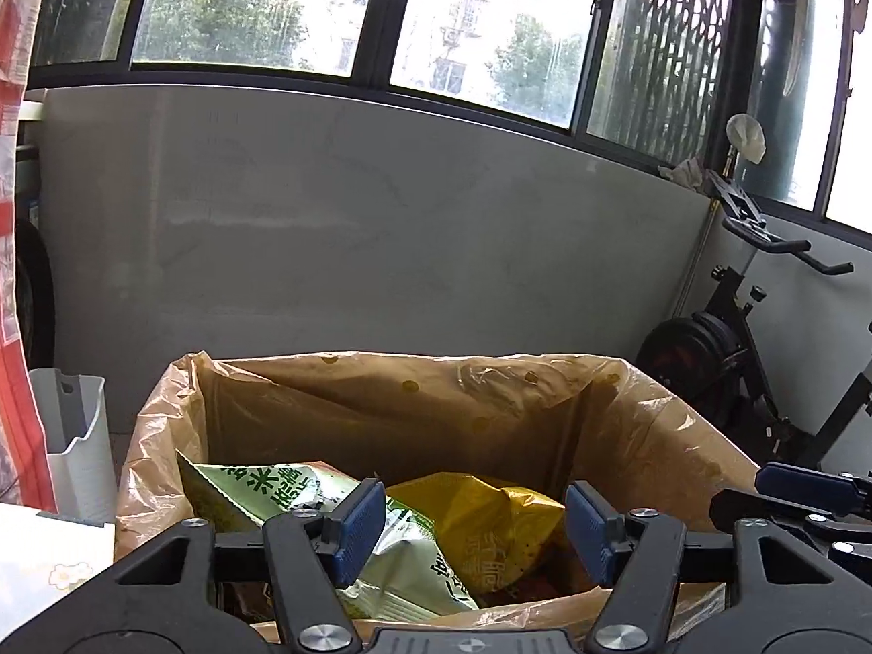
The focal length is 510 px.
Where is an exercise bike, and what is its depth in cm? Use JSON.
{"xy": [704, 355], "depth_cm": 152.4}
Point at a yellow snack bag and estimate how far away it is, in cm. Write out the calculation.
Position in the image: (491, 527)
Endpoints: (452, 472), (531, 567)
Span in pixels = sqrt((531 - 452)**2 + (567 - 472)**2) = 124 px
Physical span ~ 7.4 cm
Depth = focal length * physical span / span in pixels = 510 * 7.4 / 124 = 30.4 cm
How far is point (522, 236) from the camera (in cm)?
153.4
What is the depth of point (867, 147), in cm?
127.5
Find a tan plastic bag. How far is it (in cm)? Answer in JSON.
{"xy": [540, 425], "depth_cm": 35.5}
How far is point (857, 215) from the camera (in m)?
1.367
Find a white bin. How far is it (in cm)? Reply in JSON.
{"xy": [70, 403], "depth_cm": 82.5}
